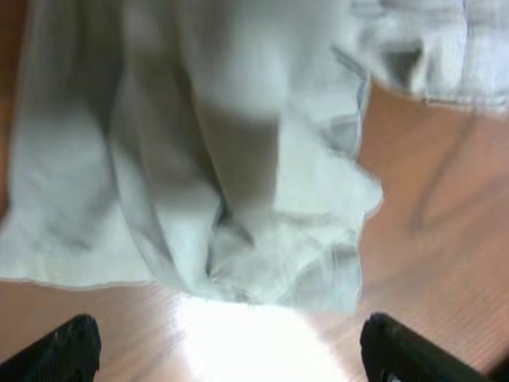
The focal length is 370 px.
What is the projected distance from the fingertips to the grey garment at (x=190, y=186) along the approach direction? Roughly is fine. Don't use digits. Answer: sixteen centimetres
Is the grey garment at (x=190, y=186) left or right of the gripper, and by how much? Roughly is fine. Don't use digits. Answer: left: three centimetres
